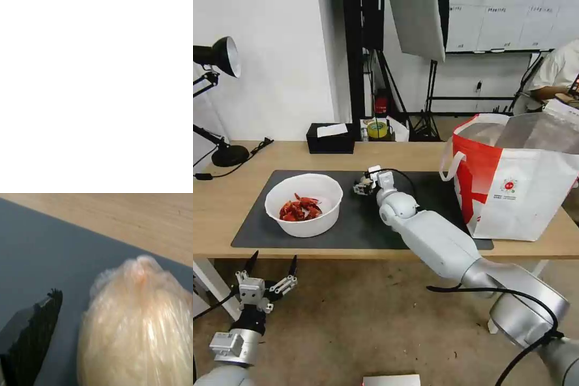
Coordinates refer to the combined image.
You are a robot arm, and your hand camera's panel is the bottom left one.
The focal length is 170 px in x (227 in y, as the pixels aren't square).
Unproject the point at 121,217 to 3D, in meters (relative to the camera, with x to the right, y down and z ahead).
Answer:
(0.036, -0.076, 0.240)

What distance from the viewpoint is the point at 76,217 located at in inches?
9.37

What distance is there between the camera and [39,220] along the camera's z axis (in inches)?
8.93

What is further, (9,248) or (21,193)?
(21,193)

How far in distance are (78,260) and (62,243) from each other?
1.18 inches

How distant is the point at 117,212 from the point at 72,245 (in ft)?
0.294

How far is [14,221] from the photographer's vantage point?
225mm

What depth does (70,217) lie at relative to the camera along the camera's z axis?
236mm

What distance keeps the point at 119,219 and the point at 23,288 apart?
0.141 meters

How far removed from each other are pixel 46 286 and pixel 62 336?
0.045m

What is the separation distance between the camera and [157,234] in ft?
0.706

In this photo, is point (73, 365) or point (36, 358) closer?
point (36, 358)

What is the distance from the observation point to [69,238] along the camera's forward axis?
0.669 ft

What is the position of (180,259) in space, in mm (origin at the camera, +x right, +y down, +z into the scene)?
(96, -26, 186)

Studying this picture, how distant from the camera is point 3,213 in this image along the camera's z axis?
235 mm

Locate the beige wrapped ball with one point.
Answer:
(143, 335)

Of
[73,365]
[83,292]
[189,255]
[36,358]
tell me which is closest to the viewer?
[36,358]

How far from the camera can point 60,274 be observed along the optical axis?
169mm
